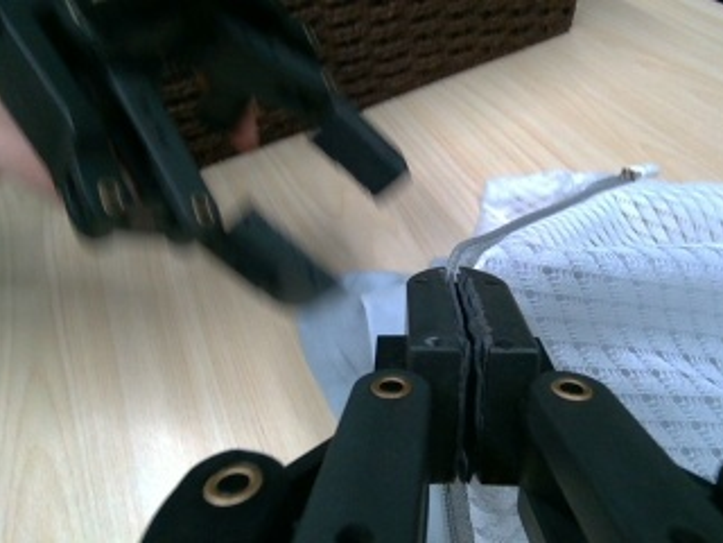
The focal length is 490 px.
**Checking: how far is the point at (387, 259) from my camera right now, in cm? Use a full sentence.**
The depth of the point at (387, 259) is 25.8 cm.

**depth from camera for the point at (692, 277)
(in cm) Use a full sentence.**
Seen from the camera, the point at (692, 277) lies at a depth of 18.5 cm.

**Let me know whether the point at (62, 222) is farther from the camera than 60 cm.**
no

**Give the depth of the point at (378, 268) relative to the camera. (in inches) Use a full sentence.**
The point at (378, 268) is at a depth of 10.0 in.

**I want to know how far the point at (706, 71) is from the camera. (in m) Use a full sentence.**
In camera coordinates, the point at (706, 71) has a depth of 0.319 m.

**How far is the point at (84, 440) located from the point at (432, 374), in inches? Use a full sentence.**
Measured point to point, the point at (84, 440) and the point at (432, 374) are 8.0 in apart.

